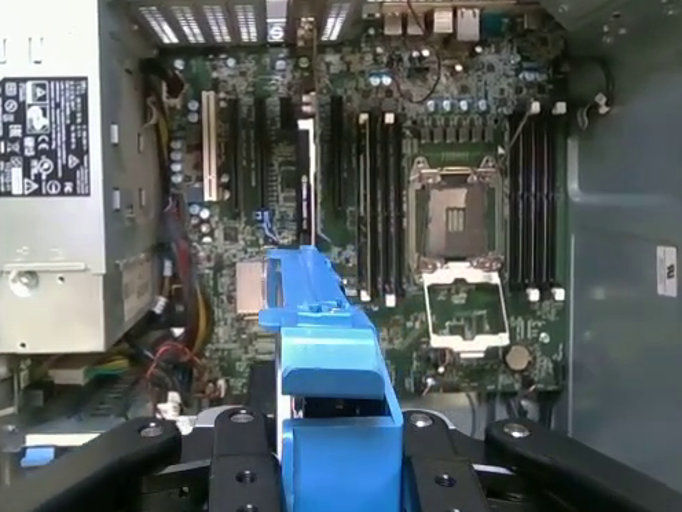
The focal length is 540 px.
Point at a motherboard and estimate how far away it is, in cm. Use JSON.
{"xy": [399, 153], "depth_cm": 42.9}
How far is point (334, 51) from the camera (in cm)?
43.2
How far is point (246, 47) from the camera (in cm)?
43.1
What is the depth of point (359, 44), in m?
0.430
